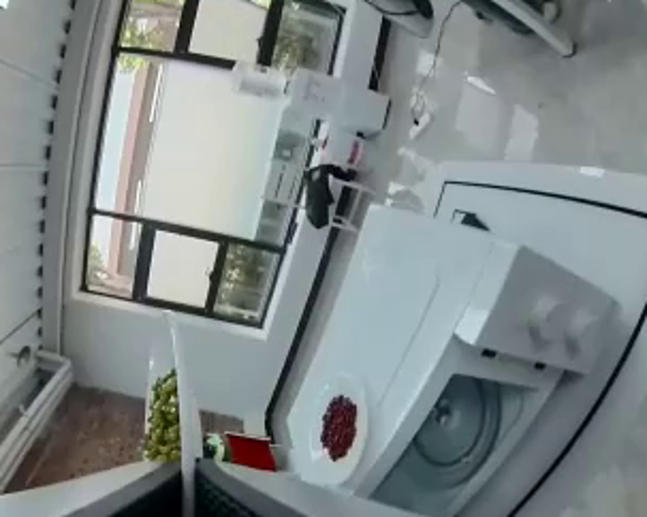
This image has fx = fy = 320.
Along the viewing direction, how far away is point column 50, row 251? Around 8.0 feet.
Is it point column 152, row 251 or point column 453, row 86 that's closer to the camera? Point column 453, row 86.
Which sits closer to the camera, point column 86, row 268 or point column 35, row 283, in this frame? Point column 35, row 283.
How far back from the lens is point column 73, row 33? Around 6.9 feet.
Tell me the distance from the viewpoint to point column 246, row 159. Around 10.9 feet.
